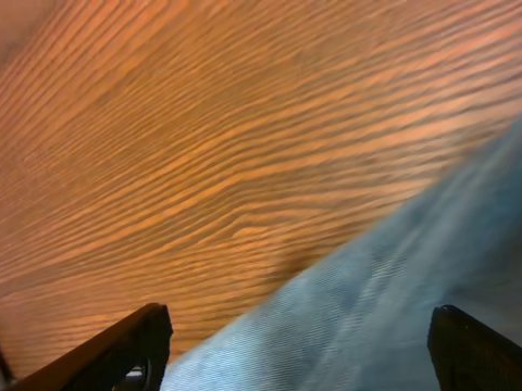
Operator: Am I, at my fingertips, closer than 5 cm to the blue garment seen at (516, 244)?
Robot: No
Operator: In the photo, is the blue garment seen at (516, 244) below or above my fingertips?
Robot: Above
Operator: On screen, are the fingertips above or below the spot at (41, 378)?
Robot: Above
